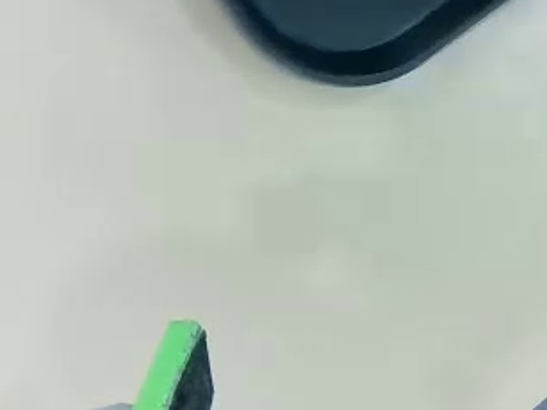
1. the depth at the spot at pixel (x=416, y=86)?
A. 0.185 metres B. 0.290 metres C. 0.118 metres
B
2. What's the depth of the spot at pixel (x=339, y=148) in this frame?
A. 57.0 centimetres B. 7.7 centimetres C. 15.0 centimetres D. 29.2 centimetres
D
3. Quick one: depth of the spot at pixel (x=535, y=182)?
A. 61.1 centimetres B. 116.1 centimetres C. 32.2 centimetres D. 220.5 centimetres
C
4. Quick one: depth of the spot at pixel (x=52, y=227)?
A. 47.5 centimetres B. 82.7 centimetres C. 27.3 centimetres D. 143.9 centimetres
C
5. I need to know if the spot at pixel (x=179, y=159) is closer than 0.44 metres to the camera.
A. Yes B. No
A
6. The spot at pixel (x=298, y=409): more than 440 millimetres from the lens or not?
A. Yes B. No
B
